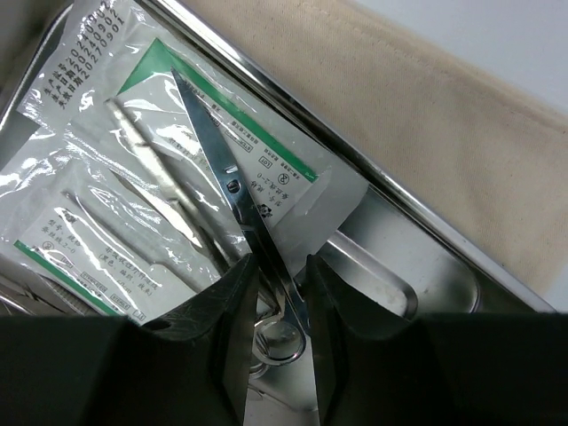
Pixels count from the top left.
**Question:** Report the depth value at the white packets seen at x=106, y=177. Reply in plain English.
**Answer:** Close to 141 millimeters.

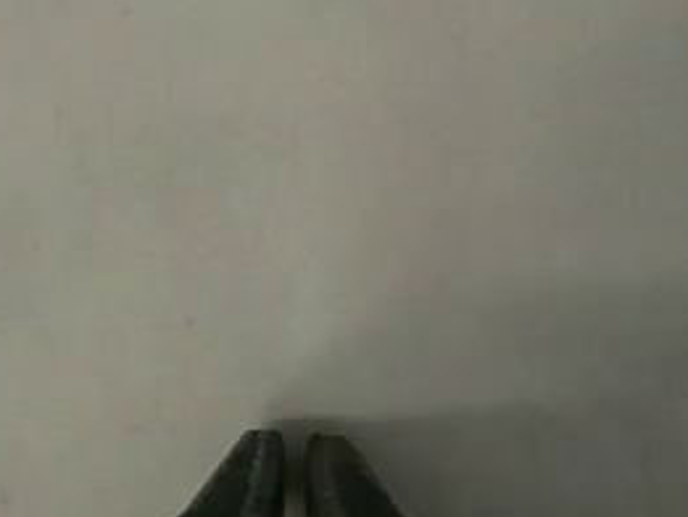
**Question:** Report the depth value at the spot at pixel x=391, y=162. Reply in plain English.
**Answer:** Close to 134 millimeters.

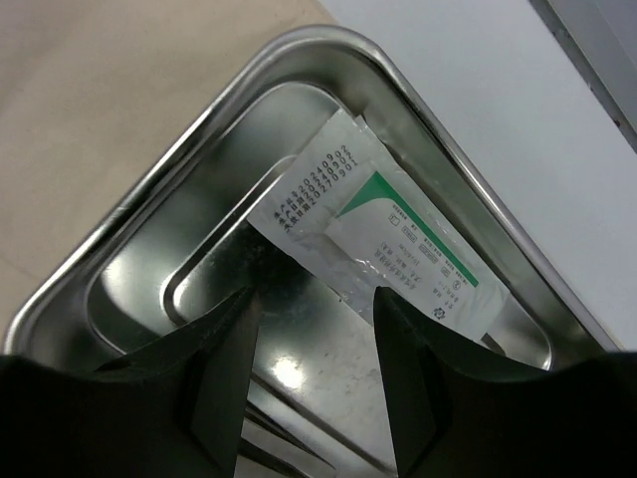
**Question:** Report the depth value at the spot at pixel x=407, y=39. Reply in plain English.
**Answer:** Close to 168 millimeters.

